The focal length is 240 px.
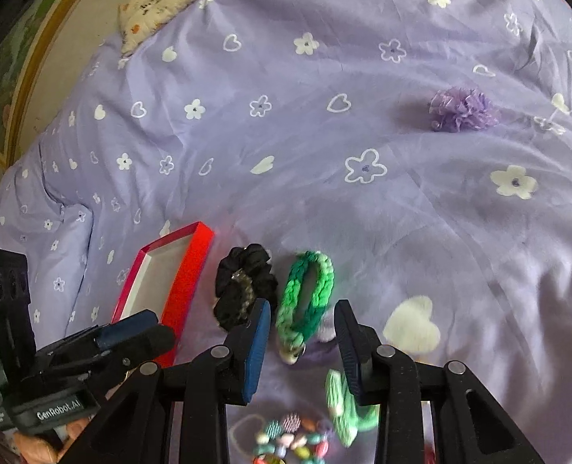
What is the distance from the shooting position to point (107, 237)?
0.559 metres

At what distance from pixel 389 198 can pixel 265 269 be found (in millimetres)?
117

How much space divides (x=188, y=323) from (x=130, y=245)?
344mm

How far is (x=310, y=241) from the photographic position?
205 millimetres

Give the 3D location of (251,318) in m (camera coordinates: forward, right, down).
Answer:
(0.100, -0.015, 0.037)

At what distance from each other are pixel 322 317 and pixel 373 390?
95 mm

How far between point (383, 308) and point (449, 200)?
0.318 ft

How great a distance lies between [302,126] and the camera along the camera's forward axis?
0.321 metres

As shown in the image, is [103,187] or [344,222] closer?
[344,222]

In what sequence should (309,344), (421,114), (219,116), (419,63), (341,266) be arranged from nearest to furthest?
(309,344), (341,266), (421,114), (419,63), (219,116)

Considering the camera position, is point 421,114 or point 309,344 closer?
point 309,344

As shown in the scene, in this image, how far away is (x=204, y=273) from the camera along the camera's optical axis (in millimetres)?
272

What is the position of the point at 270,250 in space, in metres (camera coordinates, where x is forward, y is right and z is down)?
(0.226, -0.014, 0.017)

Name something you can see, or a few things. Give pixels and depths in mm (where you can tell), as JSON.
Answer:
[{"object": "purple ruffled scrunchie", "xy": [462, 110], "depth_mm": 168}, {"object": "green braided band", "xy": [306, 287]}, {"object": "black scrunchie", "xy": [243, 283], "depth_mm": 198}, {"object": "light green band", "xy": [348, 410]}, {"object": "colourful bead bracelet", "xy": [290, 446]}]

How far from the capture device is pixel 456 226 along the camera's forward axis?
0.140m

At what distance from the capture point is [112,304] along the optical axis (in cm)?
38.4

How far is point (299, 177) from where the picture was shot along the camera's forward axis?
10.26 inches

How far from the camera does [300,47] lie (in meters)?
0.323
